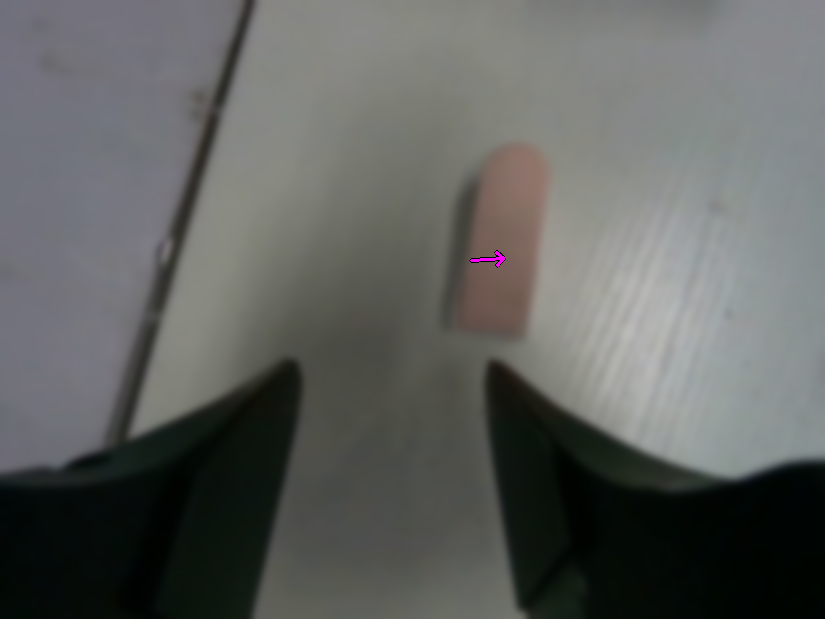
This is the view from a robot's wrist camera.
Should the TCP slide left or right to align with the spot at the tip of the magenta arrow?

right

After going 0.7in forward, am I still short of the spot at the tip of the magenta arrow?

yes

